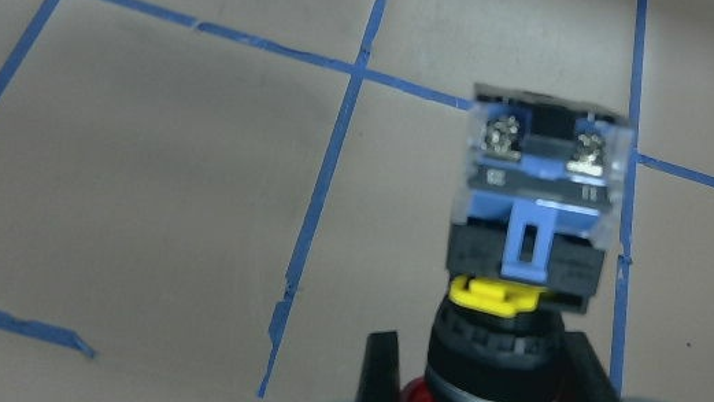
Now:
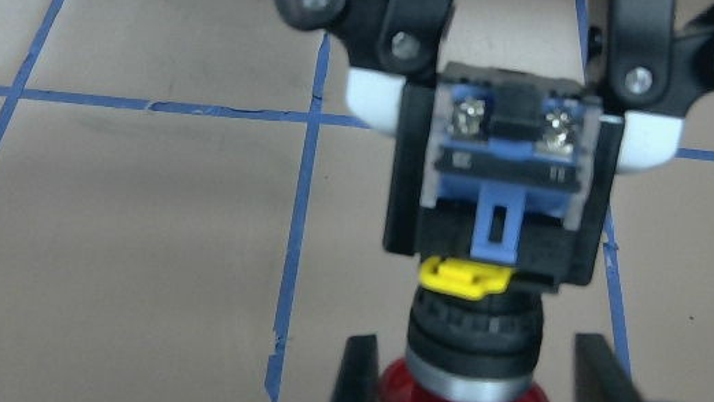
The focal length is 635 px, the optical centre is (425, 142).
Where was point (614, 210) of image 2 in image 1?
[634, 224]
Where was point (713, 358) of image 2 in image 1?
[701, 388]
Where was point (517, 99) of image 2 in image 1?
moved
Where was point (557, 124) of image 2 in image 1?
moved
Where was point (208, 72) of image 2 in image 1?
[261, 1]
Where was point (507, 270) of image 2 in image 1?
moved
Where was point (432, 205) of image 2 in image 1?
moved
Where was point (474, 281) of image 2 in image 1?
moved
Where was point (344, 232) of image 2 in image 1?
[370, 193]
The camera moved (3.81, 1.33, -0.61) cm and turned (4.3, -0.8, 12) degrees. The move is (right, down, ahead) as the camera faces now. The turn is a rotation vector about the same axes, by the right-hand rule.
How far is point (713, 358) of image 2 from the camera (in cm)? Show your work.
Match in image 1: (701, 388)
Lens distortion: small
With the camera's turn undone = (701, 388) rotated by (-4.3, 0.8, -12) degrees = (772, 379)
Parallax in x = 772 - 713 = 59 px
Pixels from centre = 772 - 425 = 347 px
Depth = (focal length · move right - pixels from centre · move ahead) / parallax = (635 · 3.81 - 347 · (-0.61)) / 59 = (2419.35 - (-211.67)) / 59 = 2631.02 / 59 = 44.6 cm
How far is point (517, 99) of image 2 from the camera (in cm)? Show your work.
Match in image 1: it moved, so can't triangulate
Depth by eye ≈ 11.7 cm
